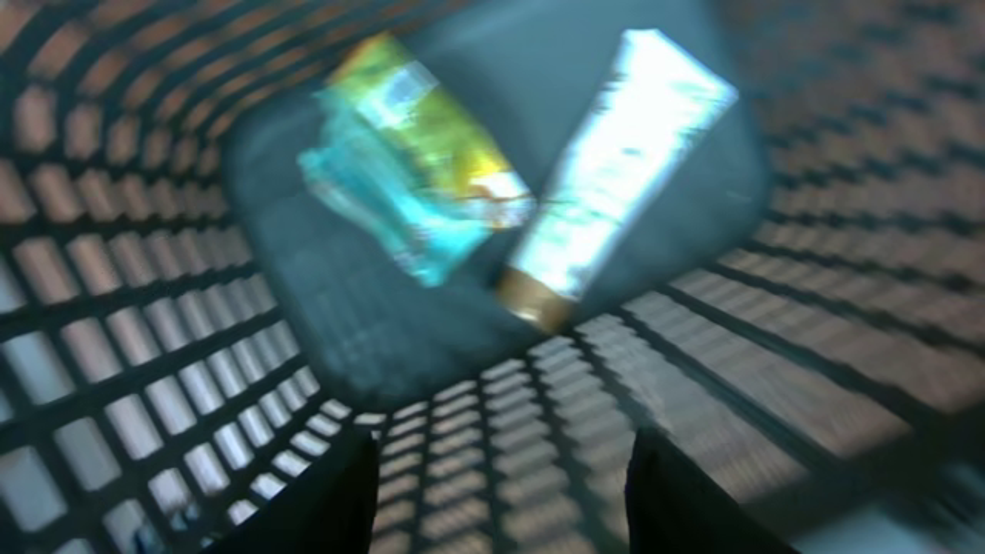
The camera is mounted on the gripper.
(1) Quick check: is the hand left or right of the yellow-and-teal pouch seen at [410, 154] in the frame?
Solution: Right.
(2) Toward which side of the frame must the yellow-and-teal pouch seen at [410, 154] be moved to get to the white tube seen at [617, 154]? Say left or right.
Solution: Right.
